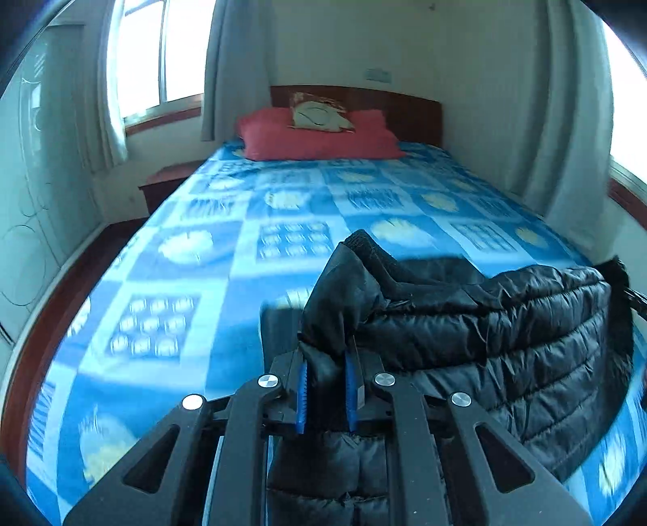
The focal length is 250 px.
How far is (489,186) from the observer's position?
97.0 cm

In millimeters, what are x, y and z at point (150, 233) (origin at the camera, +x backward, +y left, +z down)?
(-528, 464, -100)

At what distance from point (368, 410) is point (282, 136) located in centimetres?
124.1

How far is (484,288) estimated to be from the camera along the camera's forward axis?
0.469ft

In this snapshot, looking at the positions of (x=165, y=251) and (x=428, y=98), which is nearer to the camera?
(x=165, y=251)

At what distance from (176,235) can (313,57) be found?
4.678 ft

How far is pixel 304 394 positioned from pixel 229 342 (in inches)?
10.63

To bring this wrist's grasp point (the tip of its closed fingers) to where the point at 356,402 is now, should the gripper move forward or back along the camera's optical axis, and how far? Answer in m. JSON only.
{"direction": "back", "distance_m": 0.063}

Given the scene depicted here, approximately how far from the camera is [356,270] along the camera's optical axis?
124 mm

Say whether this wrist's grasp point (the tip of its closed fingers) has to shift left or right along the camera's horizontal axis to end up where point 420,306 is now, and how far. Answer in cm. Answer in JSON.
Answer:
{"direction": "right", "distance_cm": 5.2}

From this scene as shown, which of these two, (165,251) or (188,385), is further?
(165,251)

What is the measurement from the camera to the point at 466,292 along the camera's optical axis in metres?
0.14

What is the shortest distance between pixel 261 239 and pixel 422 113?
60.23 inches

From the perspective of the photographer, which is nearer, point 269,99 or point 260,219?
point 260,219

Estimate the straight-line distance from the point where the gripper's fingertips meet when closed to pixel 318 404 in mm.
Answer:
41

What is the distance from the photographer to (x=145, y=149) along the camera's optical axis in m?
1.28

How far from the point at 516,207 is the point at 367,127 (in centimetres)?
86.2

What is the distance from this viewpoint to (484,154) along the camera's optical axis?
3.443ft

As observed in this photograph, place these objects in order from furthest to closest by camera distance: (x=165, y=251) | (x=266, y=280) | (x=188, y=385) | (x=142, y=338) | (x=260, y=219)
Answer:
(x=260, y=219), (x=165, y=251), (x=266, y=280), (x=142, y=338), (x=188, y=385)

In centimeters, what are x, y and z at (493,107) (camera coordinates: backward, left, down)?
(-86.8, -87.6, -86.6)

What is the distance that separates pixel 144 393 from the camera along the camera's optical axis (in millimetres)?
222

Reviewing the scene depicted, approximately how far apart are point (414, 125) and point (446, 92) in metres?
0.39

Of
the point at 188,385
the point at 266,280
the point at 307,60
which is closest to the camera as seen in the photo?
the point at 188,385

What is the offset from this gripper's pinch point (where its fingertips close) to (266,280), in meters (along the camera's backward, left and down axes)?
(-0.283, 0.103, -0.019)

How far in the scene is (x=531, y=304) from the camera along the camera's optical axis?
0.14 metres

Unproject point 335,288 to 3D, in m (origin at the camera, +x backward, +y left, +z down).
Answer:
(-0.113, -0.004, 0.008)

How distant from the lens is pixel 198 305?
35.7 centimetres
